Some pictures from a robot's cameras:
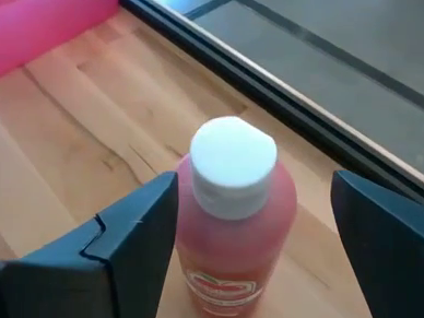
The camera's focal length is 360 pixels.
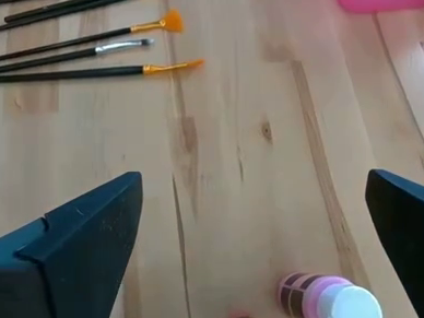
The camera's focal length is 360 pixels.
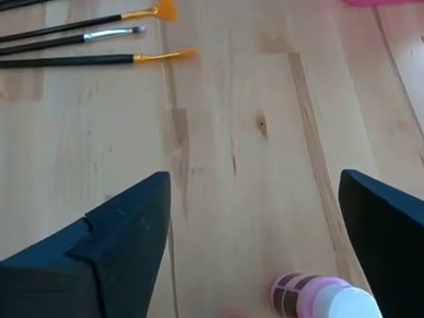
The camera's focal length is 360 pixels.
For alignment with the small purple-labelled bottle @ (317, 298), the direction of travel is right.
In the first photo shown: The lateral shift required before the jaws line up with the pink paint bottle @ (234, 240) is 0.9cm to the left.
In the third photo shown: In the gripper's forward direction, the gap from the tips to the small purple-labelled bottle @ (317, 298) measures 4.1cm.
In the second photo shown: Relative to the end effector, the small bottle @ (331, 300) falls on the right.
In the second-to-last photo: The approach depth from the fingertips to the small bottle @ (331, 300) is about 4.1cm.
